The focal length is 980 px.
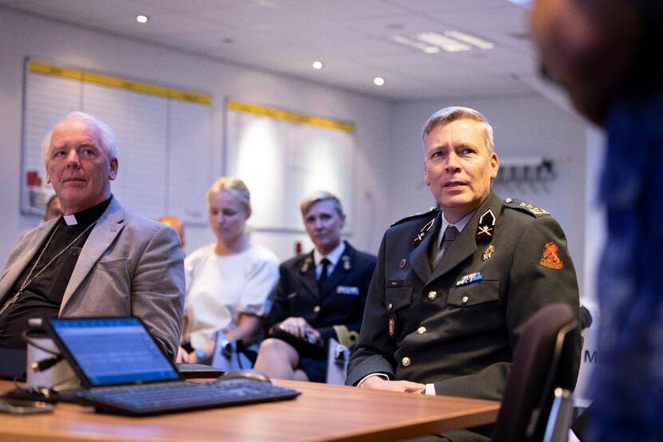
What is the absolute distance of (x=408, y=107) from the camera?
12.3m

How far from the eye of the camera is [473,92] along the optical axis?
11.6 metres

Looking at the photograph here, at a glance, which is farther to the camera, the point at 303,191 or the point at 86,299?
the point at 303,191

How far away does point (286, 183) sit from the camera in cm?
1061

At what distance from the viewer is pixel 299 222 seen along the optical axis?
10766mm

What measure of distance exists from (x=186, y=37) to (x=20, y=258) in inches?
231

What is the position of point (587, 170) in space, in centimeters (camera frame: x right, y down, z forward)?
(284, -56, 1085)

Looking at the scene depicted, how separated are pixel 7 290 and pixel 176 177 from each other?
612 centimetres

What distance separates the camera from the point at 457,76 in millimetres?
10578

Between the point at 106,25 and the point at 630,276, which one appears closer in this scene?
the point at 630,276

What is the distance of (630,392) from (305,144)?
32.7ft

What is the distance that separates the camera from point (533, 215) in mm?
2758

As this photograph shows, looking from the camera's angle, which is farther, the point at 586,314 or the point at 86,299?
the point at 586,314

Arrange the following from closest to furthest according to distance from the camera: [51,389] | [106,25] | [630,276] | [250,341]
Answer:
[630,276]
[51,389]
[250,341]
[106,25]

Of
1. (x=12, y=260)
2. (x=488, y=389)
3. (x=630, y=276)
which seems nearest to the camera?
(x=630, y=276)

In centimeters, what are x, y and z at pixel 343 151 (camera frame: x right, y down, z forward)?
(14, -82, 1148)

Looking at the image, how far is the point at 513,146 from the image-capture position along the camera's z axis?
11.7 meters

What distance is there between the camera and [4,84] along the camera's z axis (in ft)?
24.7

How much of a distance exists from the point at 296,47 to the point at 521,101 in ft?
12.1

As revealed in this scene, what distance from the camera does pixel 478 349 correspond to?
8.71ft

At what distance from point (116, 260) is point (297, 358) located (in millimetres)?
2372

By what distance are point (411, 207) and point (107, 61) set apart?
4.92 meters

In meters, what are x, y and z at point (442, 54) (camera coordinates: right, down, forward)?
(1.05, -1.59, 9.31)
